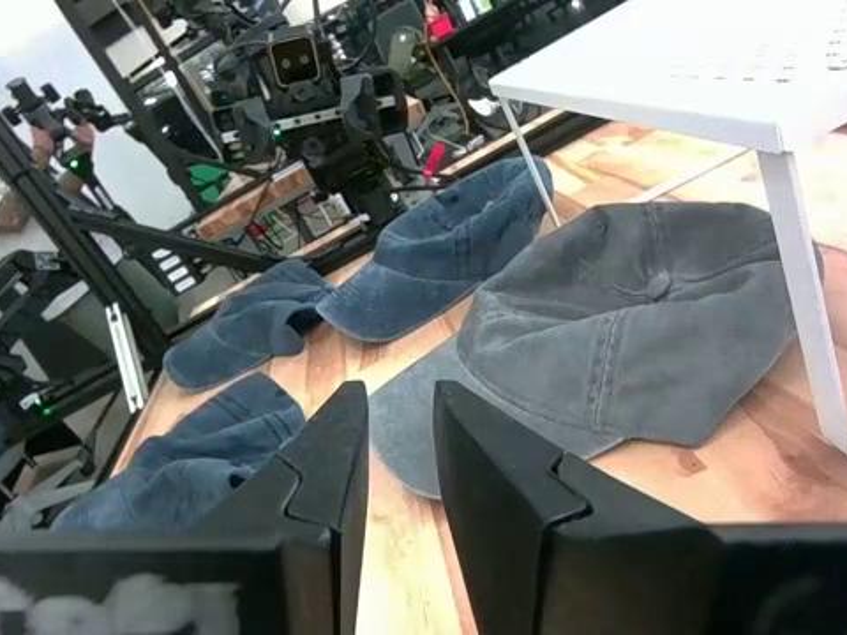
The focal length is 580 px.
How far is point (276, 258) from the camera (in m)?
0.797
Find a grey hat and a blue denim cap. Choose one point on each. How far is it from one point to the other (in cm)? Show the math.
Grey hat: at (629, 327), depth ≈ 28.5 cm
Blue denim cap: at (459, 235), depth ≈ 50.4 cm
Gap across the image ≈ 8.8 cm
Depth gap = 50.4 - 28.5 = 21.9 cm
Straight-line distance = sqrt(gap across the image^2 + depth gap^2) = sqrt(8.8^2 + 21.9^2) = 23.6 cm
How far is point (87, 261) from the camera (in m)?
0.749
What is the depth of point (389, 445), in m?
0.344
